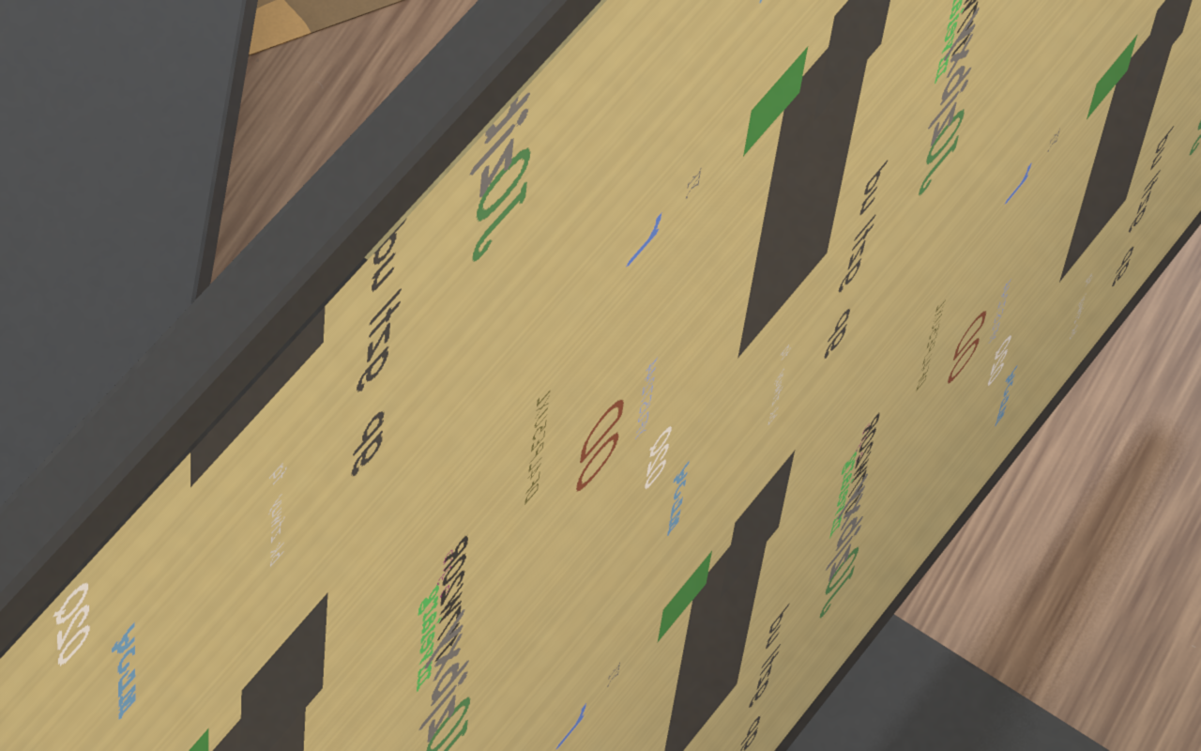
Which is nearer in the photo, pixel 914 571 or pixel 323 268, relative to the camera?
pixel 323 268

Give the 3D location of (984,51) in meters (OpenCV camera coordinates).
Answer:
(0.059, -0.050, 0.700)

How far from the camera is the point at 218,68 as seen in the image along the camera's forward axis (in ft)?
3.279

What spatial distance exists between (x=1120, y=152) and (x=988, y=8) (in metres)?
0.148

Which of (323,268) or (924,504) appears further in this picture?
(924,504)

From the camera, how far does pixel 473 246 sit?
537 mm

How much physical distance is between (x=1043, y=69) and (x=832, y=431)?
0.069 metres

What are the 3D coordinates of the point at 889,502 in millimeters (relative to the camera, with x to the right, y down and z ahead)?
(52, 23, 822)

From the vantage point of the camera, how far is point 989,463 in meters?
0.883

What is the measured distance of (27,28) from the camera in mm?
1002

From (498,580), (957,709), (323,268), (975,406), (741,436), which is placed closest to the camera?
(323,268)

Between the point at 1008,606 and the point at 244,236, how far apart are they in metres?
0.190

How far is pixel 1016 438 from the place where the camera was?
2.931 feet

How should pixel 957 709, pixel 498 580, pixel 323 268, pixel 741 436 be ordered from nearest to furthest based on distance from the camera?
pixel 323 268
pixel 498 580
pixel 741 436
pixel 957 709

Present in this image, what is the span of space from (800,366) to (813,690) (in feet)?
0.523

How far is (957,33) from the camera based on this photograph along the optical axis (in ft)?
2.230

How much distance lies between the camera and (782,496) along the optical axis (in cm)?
74.6

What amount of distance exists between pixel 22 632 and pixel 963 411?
1.245 feet

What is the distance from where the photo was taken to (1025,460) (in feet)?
3.274

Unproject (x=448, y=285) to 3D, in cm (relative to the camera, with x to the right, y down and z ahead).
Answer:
(-1.8, -1.1, 53.7)

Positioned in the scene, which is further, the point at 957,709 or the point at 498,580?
the point at 957,709

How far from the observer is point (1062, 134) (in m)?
0.780

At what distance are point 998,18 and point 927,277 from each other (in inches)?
2.62
